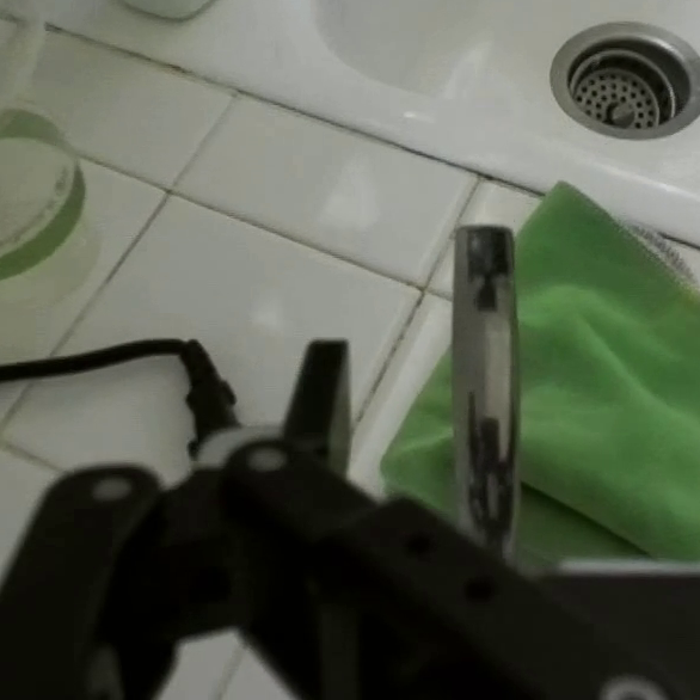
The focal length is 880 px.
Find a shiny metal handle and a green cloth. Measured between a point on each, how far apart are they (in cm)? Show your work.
Shiny metal handle: at (484, 325), depth ≈ 15.8 cm
Green cloth: at (649, 399), depth ≈ 28.1 cm
Offset across the image ≈ 6.9 cm
Depth offset = 28.1 - 15.8 = 12.3 cm
Distance = √(offset across the image² + depth offset²) = √(6.9² + 12.3²) = 14.1 cm
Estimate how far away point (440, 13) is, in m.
0.62
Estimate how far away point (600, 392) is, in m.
0.28
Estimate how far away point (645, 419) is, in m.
0.27
